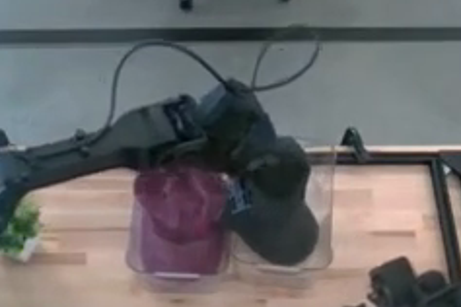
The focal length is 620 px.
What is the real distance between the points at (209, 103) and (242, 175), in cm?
16.6
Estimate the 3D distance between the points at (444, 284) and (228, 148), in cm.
35.6
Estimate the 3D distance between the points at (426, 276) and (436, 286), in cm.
1.9
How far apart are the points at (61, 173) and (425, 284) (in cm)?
51.2
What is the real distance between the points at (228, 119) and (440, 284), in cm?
37.8
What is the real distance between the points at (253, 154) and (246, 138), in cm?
2.4
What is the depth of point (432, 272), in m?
0.874
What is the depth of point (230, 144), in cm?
86.1
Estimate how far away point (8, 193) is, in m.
0.718
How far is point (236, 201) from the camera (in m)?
0.896
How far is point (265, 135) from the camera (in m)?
0.845
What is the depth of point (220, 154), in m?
0.847
